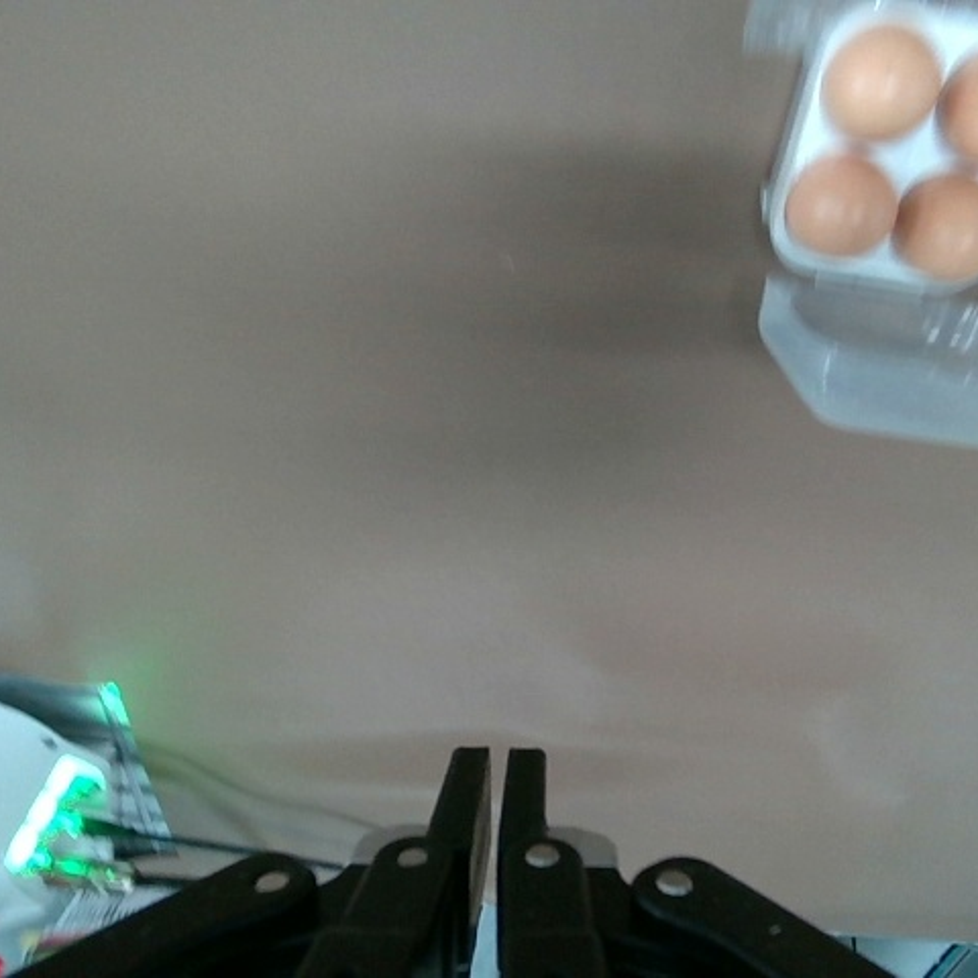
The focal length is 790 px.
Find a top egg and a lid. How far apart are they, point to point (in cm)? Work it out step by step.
Top egg: at (883, 80), depth: about 28.7 cm
Lid: at (924, 367), depth: about 27.0 cm
Difference across the image: about 10.8 cm
Depth difference = 28.7 - 27.0 = 1.7 cm
Straight-line distance = sqrt(difference across the image^2 + depth difference^2) = sqrt(10.8^2 + 1.7^2) = 10.9 cm
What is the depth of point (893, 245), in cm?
33.5
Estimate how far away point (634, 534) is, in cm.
46.9
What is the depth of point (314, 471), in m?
0.444
